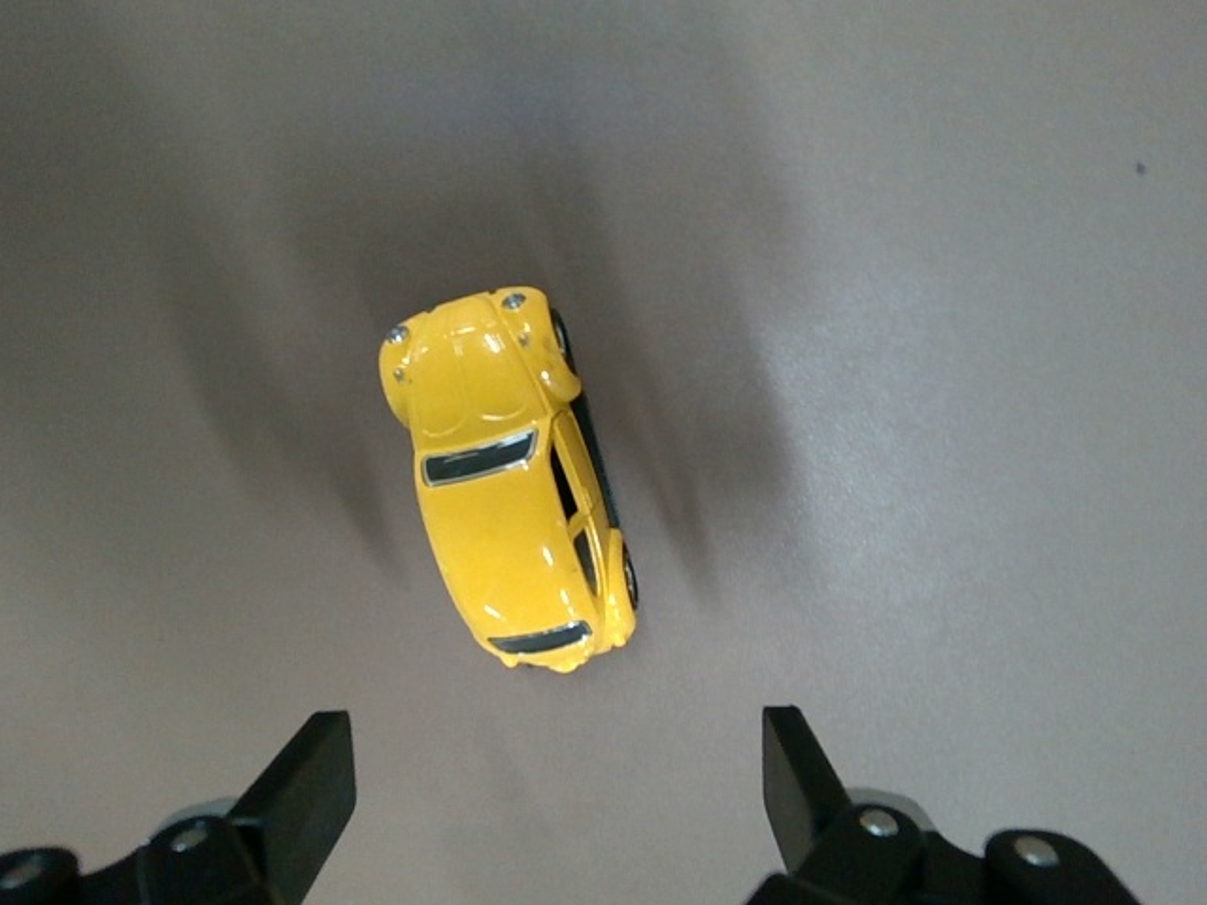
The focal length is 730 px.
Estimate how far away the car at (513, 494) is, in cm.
18.5
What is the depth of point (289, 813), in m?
0.119
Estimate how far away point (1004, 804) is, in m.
0.214
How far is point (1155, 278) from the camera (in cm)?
17.5
